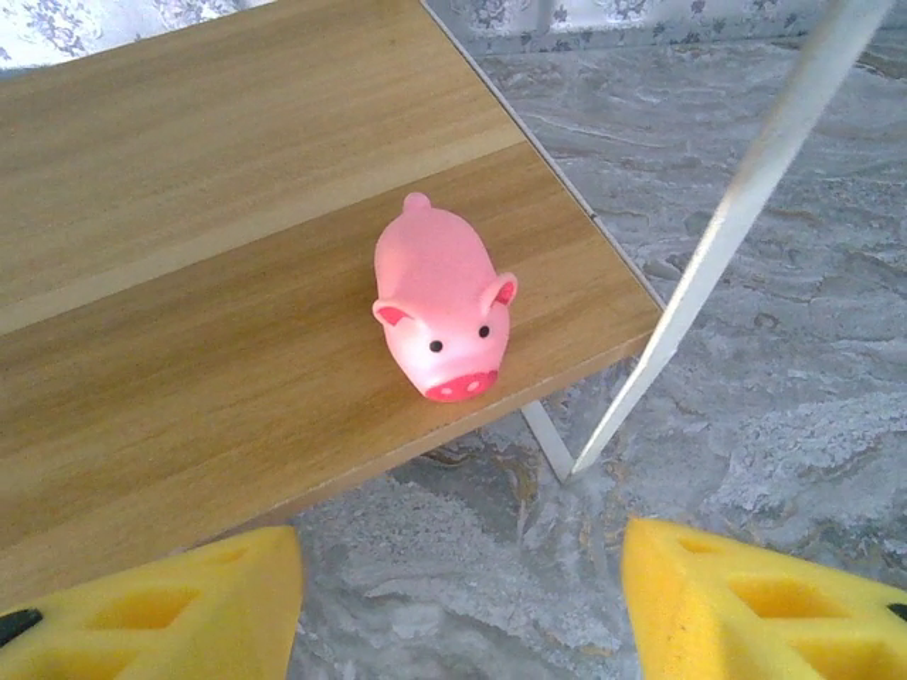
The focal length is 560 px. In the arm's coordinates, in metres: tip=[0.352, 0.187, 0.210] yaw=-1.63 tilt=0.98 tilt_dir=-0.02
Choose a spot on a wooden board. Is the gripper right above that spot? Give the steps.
Wooden board: pixel (203, 383)
Where the gripper would land: (484, 624)
Gap right in the image ≈ -0.068 m
Gap up in the image ≈ 0.047 m
Image right, in the arm's axes = (cos(yaw), sin(yaw)) = (cos(-1.63), sin(-1.63)) = (-0.059, -0.998)
Image up, in the arm's axes = (-sin(yaw), cos(yaw)) = (0.998, -0.059)
Move = gap right × image right + gap up × image up = -0.068 × (-0.059, -0.998) + 0.047 × (0.998, -0.059) = (0.051, 0.065) m
New position = tip + move = (0.352, 0.187) + (0.051, 0.065) = (0.403, 0.252) m
Length of the move = √(0.051² + 0.065²) = 0.083 m
Lined up (within 0.02 m)? 0.083 ≥ 0.02, so no
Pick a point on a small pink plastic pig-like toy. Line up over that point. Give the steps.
Small pink plastic pig-like toy: pixel (442, 305)
Where the gripper would land: (484, 624)
Gap right in the image ≈ -0.003 m
Gap up in the image ≈ 0.055 m
Image right, in the arm's axes = (cos(yaw), sin(yaw)) = (cos(-1.63), sin(-1.63)) = (-0.059, -0.998)
Image up, in the arm's axes = (-sin(yaw), cos(yaw)) = (0.998, -0.059)
Move = gap right × image right + gap up × image up = -0.003 × (-0.059, -0.998) + 0.055 × (0.998, -0.059) = (0.055, 0.000) m
New position = tip + move = (0.352, 0.187) + (0.055, 0.000) = (0.407, 0.187) m
Length of the move = √(0.055² + 0.000²) = 0.055 m
Lined up before the move (within 0.02 m)? 0.055 ≥ 0.02, so no
